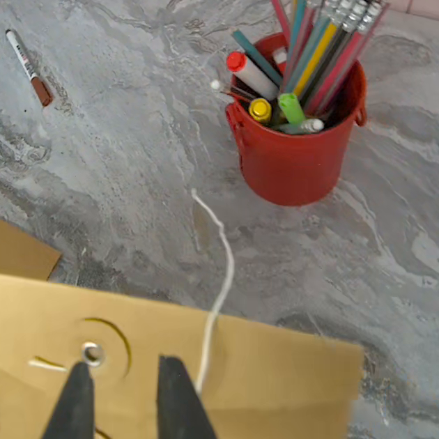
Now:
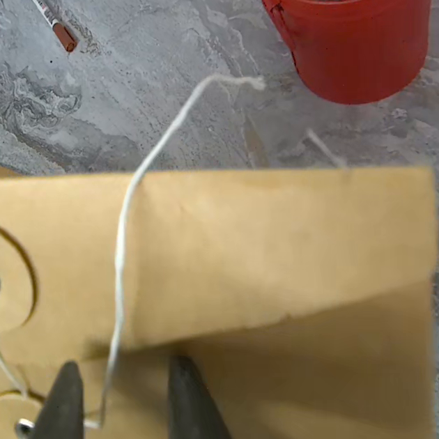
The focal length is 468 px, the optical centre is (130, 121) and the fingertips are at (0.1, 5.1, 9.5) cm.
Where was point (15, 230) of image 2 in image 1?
[124, 329]
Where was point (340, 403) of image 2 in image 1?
out of view
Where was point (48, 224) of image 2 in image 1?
[148, 329]
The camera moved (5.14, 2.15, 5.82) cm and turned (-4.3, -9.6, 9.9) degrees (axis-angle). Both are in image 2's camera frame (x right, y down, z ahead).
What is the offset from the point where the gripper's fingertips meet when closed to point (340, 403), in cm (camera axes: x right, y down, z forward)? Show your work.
Match in image 1: out of view, so can't triangulate
Depth ≈ 8.3 cm
Right of the camera ≈ 3.8 cm
Down from the camera ≈ 4.7 cm
From the fingertips = (right, down, depth) - fingertips = (3.8, 4.7, 8.3) - (0.1, 5.1, 9.5) = (3.7, -0.4, -1.2) cm
Between the fingers? maybe
